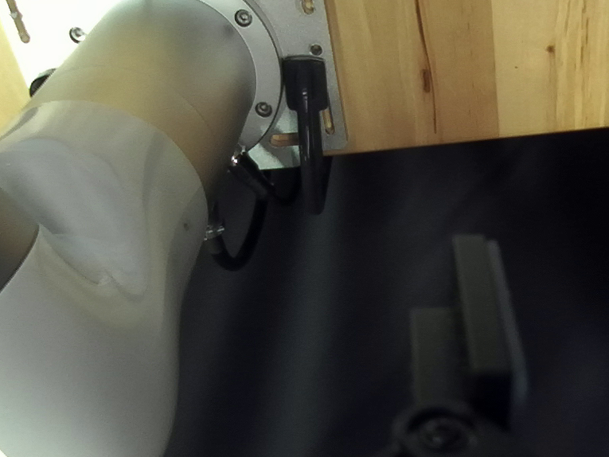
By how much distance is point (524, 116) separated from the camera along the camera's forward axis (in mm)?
512

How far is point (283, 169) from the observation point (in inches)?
21.50

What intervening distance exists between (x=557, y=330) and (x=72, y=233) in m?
0.488

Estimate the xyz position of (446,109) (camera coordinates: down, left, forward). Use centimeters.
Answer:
(-7.2, -8.7, 51.6)

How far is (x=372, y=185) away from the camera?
90.3cm

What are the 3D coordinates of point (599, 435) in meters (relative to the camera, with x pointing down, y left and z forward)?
(0.151, -0.216, 0.594)

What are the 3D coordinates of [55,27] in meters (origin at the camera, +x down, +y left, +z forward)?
(-0.114, 0.141, 0.511)

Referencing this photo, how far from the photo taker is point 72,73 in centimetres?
38.4

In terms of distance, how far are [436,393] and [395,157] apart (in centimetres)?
83.6

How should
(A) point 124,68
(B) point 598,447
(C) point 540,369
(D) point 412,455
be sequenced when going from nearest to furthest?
(D) point 412,455, (A) point 124,68, (B) point 598,447, (C) point 540,369

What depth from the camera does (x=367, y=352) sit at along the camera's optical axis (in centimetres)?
71.0

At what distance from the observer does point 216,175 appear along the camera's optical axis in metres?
0.393

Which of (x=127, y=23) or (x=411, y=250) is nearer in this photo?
(x=127, y=23)

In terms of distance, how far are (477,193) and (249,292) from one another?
253 millimetres

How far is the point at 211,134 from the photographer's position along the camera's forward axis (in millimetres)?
394

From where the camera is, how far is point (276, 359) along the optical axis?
725mm

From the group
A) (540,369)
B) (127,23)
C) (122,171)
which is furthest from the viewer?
(540,369)

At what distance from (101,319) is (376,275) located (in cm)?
52.6

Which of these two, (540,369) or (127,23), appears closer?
(127,23)

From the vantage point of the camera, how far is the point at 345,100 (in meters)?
0.517

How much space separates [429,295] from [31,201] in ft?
1.586

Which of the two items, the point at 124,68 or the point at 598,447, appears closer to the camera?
the point at 124,68

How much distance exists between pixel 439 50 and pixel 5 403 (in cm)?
33.0
